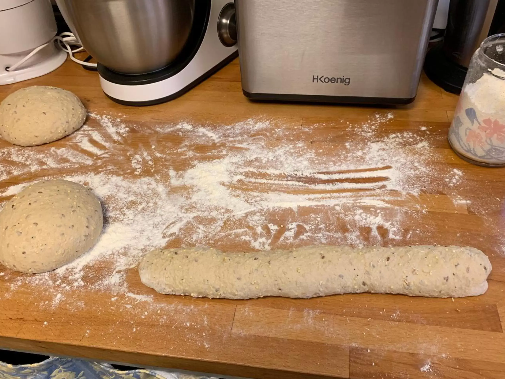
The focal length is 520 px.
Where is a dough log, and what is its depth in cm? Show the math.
Location: (318, 271)
Edge pixels: (141, 274), (491, 269)
Apparent size = √((491 - 141)² + (274 - 269)²) = 350 px
True size ≈ 37.1 cm
Depth = focal length · true size / apparent size = 520 · 37.1 / 350 = 55.1 cm
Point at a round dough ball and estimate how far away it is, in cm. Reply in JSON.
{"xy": [47, 226], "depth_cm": 59.3}
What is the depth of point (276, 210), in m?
0.643
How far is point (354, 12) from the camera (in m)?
0.659
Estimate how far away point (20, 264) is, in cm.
58.7
